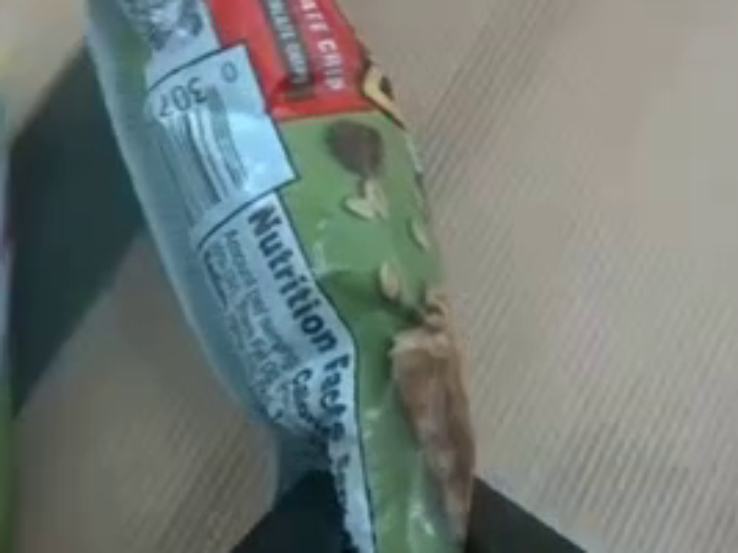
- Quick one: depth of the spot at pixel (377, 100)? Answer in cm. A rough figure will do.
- about 10cm
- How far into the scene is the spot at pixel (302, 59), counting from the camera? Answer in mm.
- about 99mm
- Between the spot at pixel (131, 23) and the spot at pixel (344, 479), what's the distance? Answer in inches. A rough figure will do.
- about 2in
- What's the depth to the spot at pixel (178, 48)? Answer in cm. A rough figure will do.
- about 10cm
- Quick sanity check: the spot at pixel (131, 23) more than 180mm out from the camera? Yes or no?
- no
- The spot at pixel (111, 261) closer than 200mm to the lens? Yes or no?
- yes
